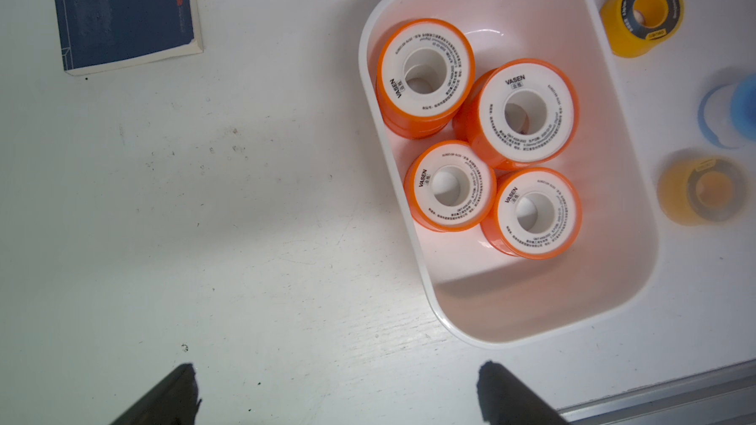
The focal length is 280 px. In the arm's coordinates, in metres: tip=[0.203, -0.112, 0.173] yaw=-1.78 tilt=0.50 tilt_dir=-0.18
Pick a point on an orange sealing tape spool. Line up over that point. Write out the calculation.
Orange sealing tape spool: pixel (425, 71)
Spot straight below the gripper: (350, 282)
Gap right in the image ≈ 0.061 m
Gap up in the image ≈ 0.163 m
Image right, in the arm's axes = (cos(yaw), sin(yaw)) = (cos(-1.78), sin(-1.78)) = (-0.208, -0.978)
Image up, in the arm's axes = (-sin(yaw), cos(yaw)) = (0.978, -0.208)
Move = gap right · image right + gap up · image up = 0.061 · (-0.208, -0.978) + 0.163 · (0.978, -0.208) = (0.147, -0.094) m
Target = tip + move = (0.203, -0.112) + (0.147, -0.094) = (0.350, -0.206) m
Distance to move = √(0.147² + (-0.094)²) = 0.174 m
Lined up already (within 0.02 m)? 0.174 ≥ 0.02, so no
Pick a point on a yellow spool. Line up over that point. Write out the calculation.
Yellow spool: pixel (642, 14)
Spot straight below the gripper: (350, 282)
Gap right in the image ≈ 0.260 m
Gap up in the image ≈ 0.220 m
Image right, in the arm's axes = (cos(yaw), sin(yaw)) = (cos(-1.78), sin(-1.78)) = (-0.208, -0.978)
Image up, in the arm's axes = (-sin(yaw), cos(yaw)) = (0.978, -0.208)
Move = gap right · image right + gap up · image up = 0.260 · (-0.208, -0.978) + 0.220 · (0.978, -0.208) = (0.161, -0.300) m
Target = tip + move = (0.203, -0.112) + (0.161, -0.300) = (0.364, -0.412) m
Distance to move = √(0.161² + (-0.300)²) = 0.340 m
Lined up already (within 0.02 m)? 0.340 ≥ 0.02, so no
